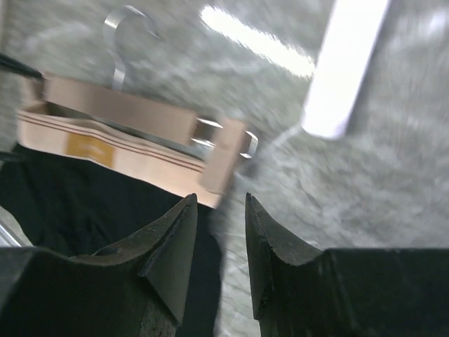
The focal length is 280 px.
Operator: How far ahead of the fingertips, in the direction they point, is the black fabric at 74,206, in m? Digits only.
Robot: 0.09
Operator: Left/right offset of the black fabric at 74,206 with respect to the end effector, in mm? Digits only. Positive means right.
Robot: -177
